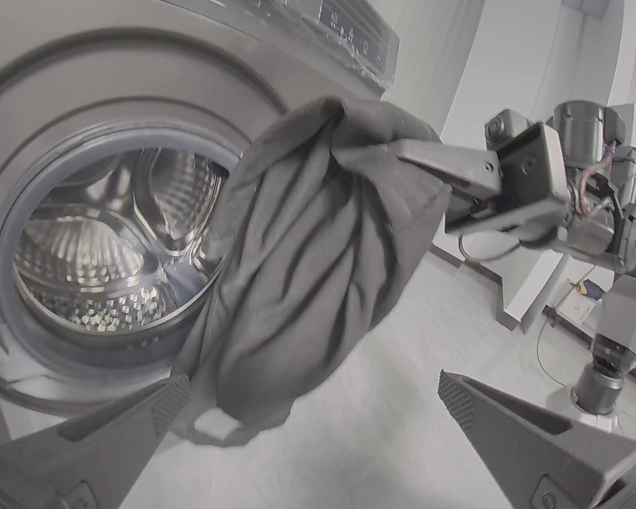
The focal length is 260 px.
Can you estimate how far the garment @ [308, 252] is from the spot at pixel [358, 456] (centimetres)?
70.7 cm
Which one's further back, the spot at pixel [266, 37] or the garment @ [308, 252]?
the spot at pixel [266, 37]
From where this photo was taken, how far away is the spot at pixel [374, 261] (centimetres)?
13.3 cm
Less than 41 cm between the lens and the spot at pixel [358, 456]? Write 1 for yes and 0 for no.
0
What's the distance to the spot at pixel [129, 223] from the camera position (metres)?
0.463 m
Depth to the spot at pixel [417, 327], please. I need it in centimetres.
125.3 cm
